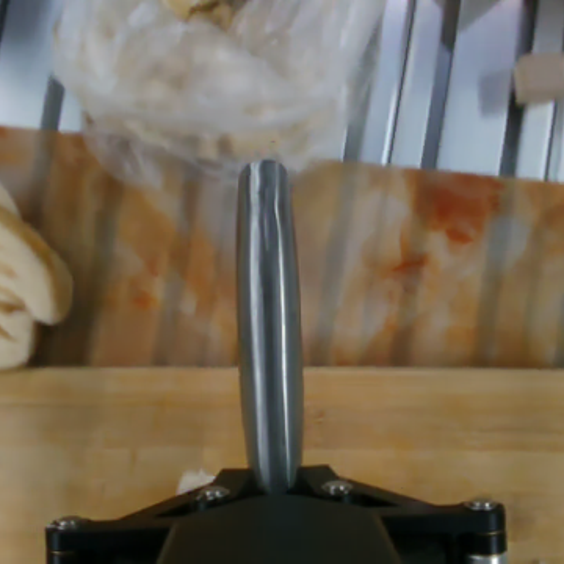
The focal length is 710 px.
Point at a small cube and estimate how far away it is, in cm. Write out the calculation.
Position in the image: (542, 68)
Edge pixels: (541, 54), (541, 102)
Apparent span = 102 - 54 = 48 px
Actual span ≈ 2.4 cm
Distance from the camera = focal length * actual span / apparent span = 710 * 2.4 / 48 = 35.5 cm
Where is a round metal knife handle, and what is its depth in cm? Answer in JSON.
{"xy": [267, 242], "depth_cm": 16.1}
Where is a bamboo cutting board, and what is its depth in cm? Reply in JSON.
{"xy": [545, 439], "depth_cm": 33.6}
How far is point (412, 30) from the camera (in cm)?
37.6
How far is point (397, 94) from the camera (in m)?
0.374
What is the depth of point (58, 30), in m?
0.331
